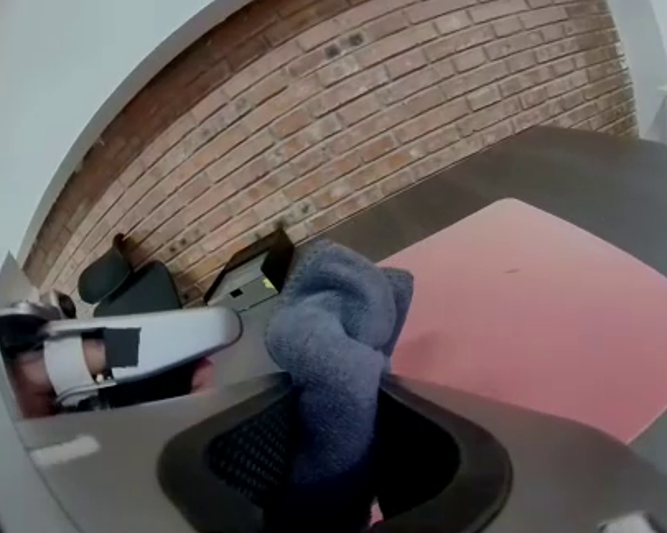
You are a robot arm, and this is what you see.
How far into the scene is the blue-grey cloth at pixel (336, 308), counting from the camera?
0.111 meters
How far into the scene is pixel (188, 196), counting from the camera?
0.724 meters
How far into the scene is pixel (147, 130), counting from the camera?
0.615 meters
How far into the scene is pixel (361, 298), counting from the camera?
0.114 meters
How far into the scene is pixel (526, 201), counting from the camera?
0.369 meters
